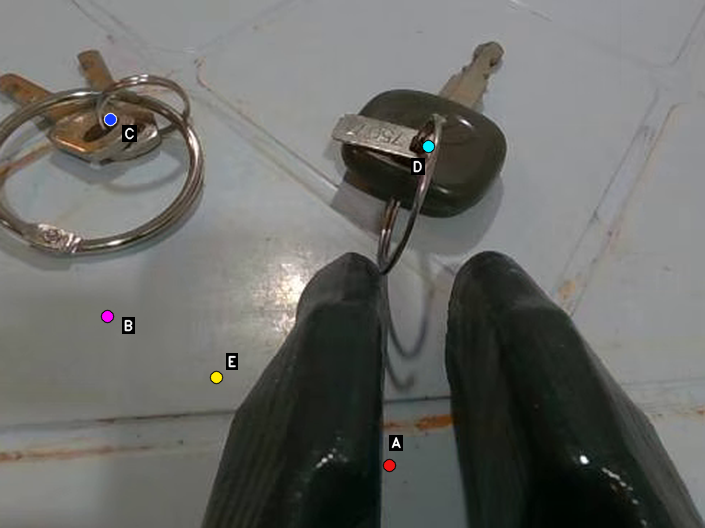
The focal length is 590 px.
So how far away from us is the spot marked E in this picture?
10.0 centimeters
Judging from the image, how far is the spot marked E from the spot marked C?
6.2 centimeters
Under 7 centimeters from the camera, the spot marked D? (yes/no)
no
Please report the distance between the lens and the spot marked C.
12.5 centimeters
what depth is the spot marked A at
9.3 centimeters
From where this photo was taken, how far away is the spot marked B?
10.6 centimeters
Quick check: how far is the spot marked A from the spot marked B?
5.6 centimeters
